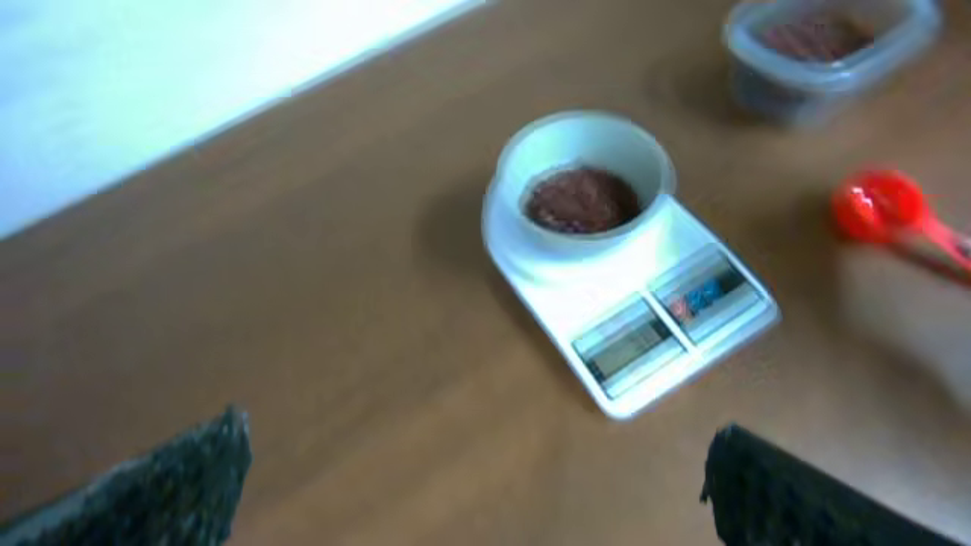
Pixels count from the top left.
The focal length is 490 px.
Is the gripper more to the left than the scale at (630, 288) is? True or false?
true
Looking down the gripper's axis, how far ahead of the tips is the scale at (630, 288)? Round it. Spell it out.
twenty-six centimetres
